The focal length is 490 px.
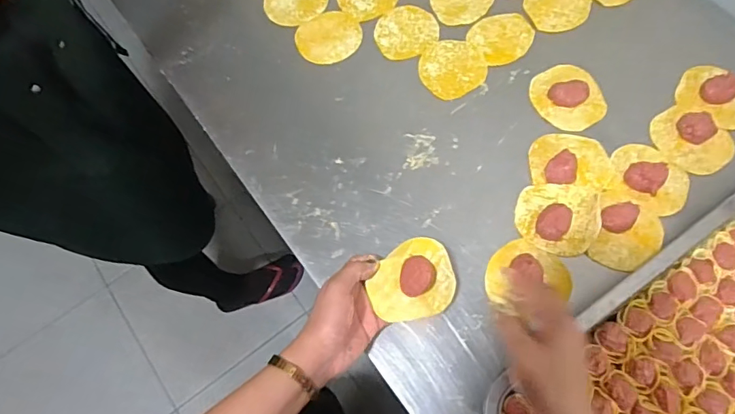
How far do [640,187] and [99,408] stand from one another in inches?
60.75

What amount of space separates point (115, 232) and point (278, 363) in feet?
1.494

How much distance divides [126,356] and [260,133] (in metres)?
1.195

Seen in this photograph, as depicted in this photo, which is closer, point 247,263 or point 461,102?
point 461,102

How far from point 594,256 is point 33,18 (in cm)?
62.7

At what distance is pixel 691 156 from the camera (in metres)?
0.541

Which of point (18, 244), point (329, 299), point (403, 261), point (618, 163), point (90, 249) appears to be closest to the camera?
point (329, 299)

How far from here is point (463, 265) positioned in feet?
1.694

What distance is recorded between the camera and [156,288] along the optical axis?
4.135 ft

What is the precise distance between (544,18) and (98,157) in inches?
23.88

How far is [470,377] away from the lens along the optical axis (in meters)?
0.475

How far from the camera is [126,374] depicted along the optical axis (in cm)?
147.1

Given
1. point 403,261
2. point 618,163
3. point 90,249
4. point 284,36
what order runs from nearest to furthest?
point 403,261
point 618,163
point 284,36
point 90,249

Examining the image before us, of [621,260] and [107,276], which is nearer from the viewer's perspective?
[621,260]

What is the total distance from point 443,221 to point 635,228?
0.665 feet

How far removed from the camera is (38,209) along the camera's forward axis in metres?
0.634

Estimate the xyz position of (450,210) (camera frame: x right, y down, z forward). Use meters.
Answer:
(0.090, 0.003, 0.539)

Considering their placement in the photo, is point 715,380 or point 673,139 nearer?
point 715,380

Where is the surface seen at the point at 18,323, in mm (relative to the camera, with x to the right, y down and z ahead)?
(-945, 315, 1331)

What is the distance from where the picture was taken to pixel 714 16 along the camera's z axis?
618 mm

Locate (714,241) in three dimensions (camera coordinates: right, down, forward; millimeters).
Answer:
(338, 33, 479)

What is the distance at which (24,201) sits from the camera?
0.614m

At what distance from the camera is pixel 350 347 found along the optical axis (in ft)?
1.468
